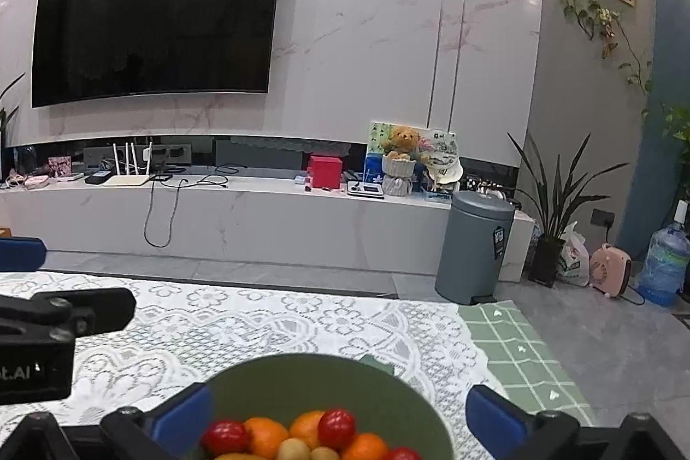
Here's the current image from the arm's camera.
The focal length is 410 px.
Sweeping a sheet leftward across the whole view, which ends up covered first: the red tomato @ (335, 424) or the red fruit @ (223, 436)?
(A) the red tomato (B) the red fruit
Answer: (A) the red tomato
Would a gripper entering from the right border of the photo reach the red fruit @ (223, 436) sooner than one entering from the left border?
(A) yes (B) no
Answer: (B) no
